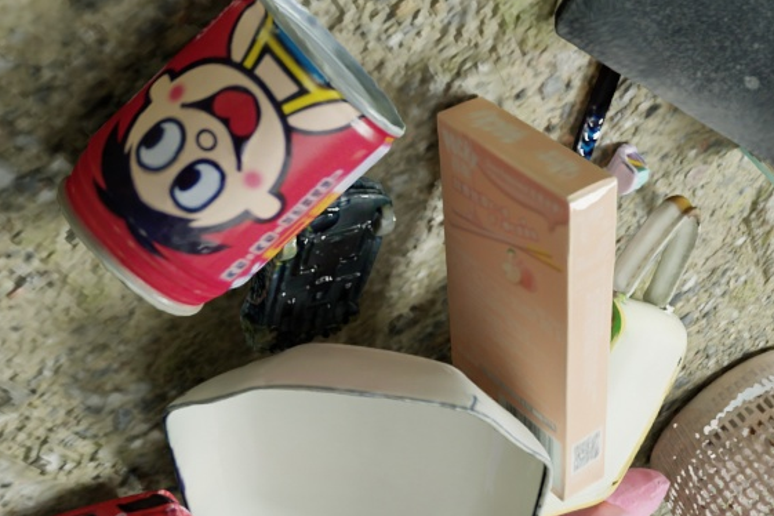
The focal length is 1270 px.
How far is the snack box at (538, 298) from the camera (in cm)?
52.7
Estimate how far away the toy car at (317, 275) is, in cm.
50.0
